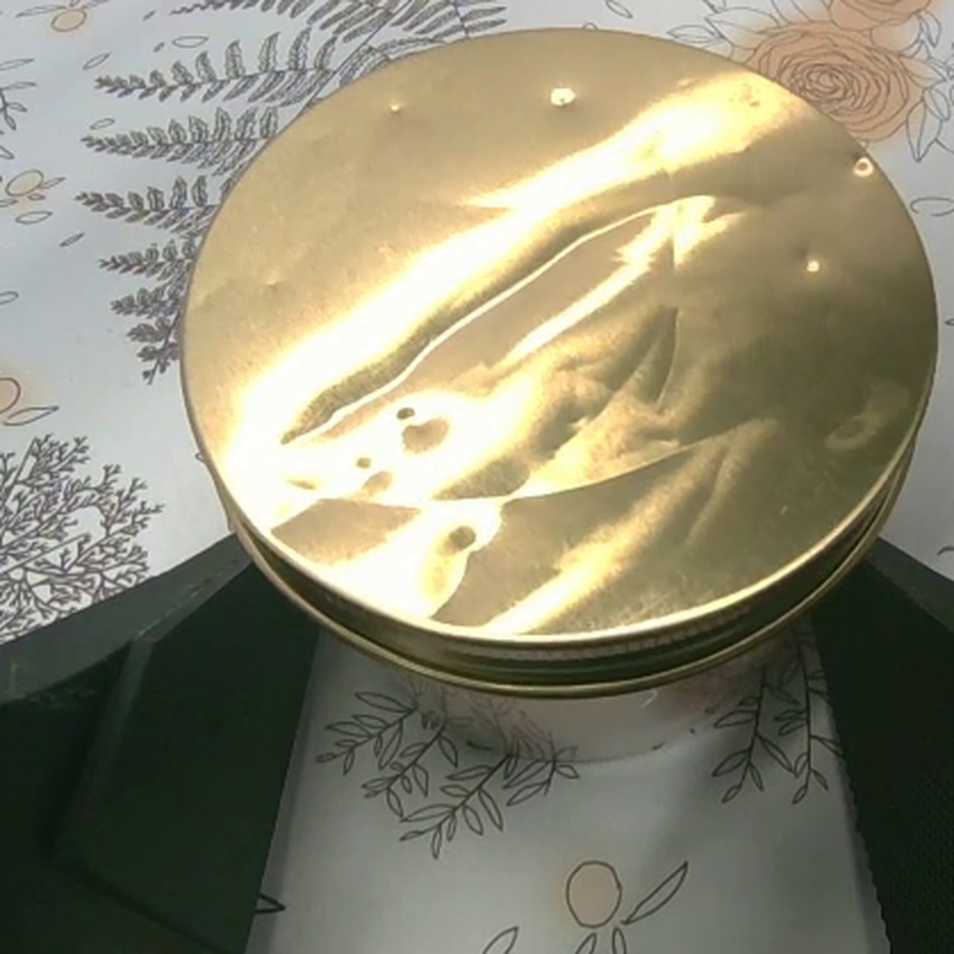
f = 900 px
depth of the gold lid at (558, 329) Estimated at 9.3 cm.
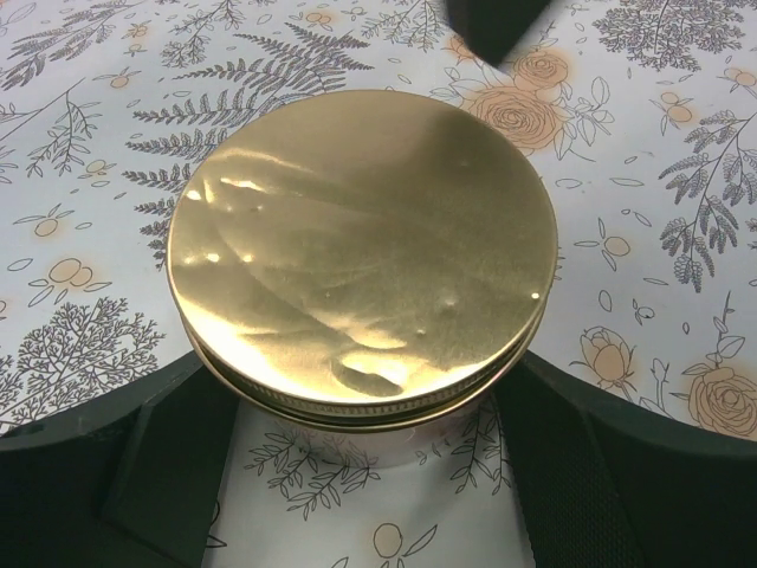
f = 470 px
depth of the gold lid Estimated at 9.3 cm.
